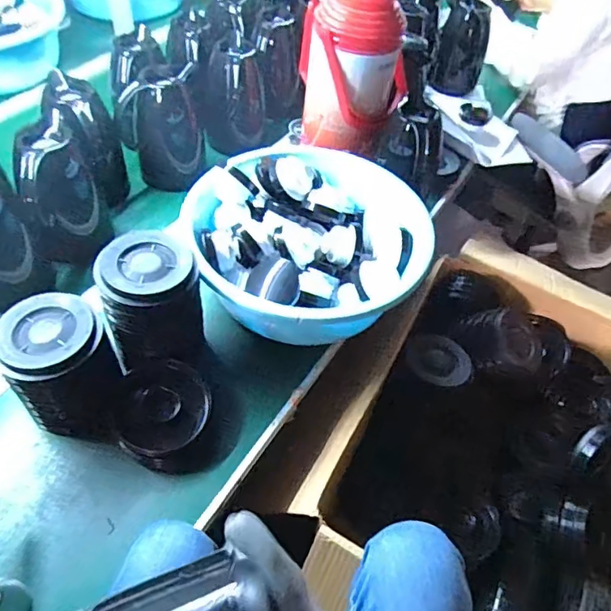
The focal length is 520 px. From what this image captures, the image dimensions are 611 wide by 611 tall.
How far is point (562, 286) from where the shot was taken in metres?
1.006

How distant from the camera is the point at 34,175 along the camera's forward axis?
0.763 meters

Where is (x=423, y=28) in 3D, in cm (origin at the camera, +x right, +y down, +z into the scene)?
(27.0, -63.3, 118.6)

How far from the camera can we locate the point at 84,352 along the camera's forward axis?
591 mm

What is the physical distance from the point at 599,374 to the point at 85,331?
89.7 cm

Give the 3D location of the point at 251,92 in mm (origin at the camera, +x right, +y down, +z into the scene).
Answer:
(-108, -425, 1036)

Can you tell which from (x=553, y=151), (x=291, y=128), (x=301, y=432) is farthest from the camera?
(x=553, y=151)

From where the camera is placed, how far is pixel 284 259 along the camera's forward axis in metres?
0.773

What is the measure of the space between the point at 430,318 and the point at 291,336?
372mm

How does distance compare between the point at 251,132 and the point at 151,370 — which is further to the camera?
the point at 251,132

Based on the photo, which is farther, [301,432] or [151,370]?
[301,432]

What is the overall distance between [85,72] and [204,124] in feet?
1.541

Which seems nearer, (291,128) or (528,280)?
(528,280)

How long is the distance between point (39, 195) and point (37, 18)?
78.7cm

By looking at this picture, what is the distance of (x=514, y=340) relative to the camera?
0.898 meters

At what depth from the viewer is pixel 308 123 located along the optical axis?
1.004 meters

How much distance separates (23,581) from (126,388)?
0.235 meters

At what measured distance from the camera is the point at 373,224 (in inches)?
34.03

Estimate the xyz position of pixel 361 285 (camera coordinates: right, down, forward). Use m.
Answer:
(0.083, -0.030, 0.773)

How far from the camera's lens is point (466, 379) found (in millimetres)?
860

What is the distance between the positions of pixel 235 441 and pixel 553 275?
2.406 ft

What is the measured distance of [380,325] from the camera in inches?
33.95

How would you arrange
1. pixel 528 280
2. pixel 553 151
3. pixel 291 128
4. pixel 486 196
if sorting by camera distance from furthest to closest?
pixel 486 196 → pixel 553 151 → pixel 291 128 → pixel 528 280
